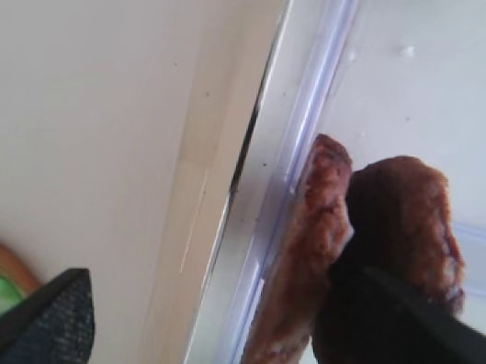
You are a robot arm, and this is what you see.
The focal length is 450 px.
My fingers reach the greyish patty seen at (300,265) once I move 21 millimeters right, 10 millimeters up and 0 millimeters forward.
